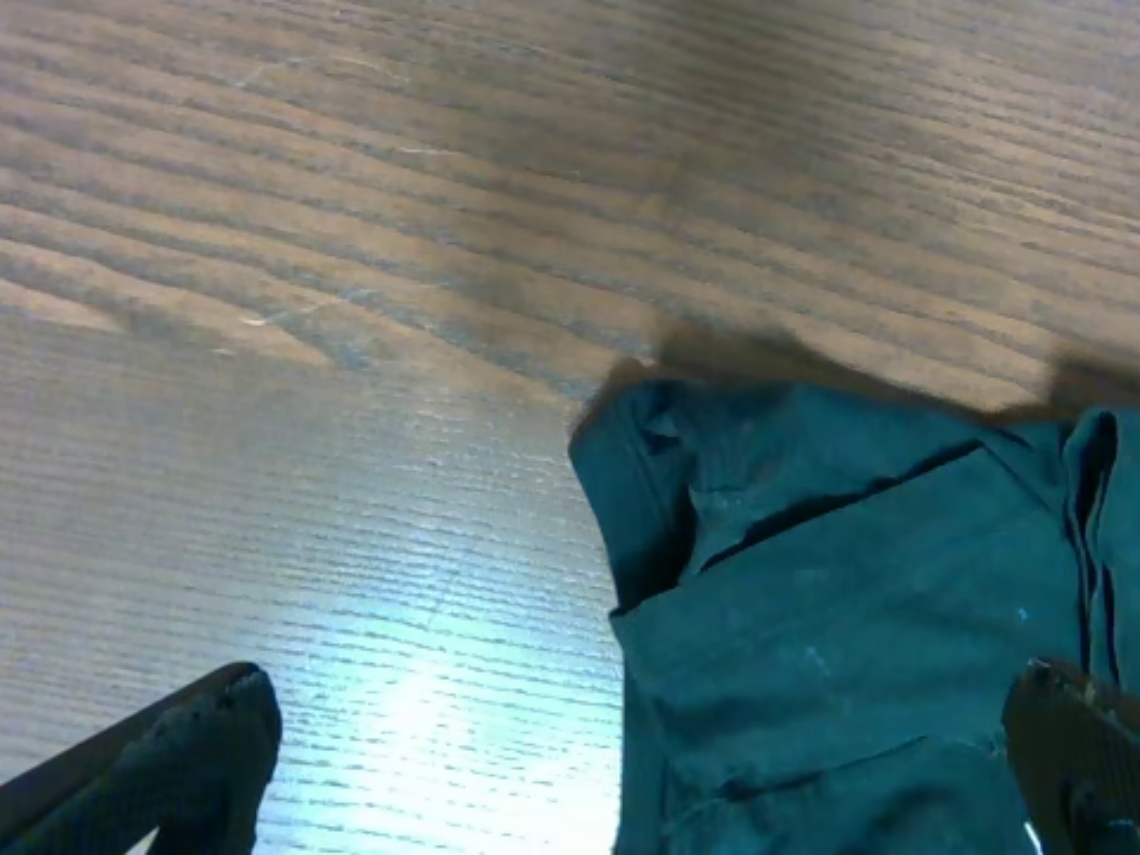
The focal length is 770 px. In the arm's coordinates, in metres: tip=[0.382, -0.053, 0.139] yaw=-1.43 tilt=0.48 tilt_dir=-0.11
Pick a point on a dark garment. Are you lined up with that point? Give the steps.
Dark garment: at (868, 547)
Where the gripper would land: (580, 537)
Gap right in the image ≈ 0.084 m
Gap up in the image ≈ 0.000 m
Image right, in the arm's axes = (cos(yaw), sin(yaw)) = (cos(-1.43), sin(-1.43)) = (0.140, -0.990)
Image up, in the arm's axes = (-sin(yaw), cos(yaw)) = (0.990, 0.140)
Move = gap right × image right + gap up × image up = 0.084 × (0.140, -0.990) + 0.000 × (0.990, 0.140) = (0.012, -0.083) m
Target = tip + move = (0.382, -0.053) + (0.012, -0.083) = (0.394, -0.136) m
Distance to move = √(0.012² + (-0.083)²) = 0.084 m
Lined up (within 0.02 m)? 0.084 ≥ 0.02, so no
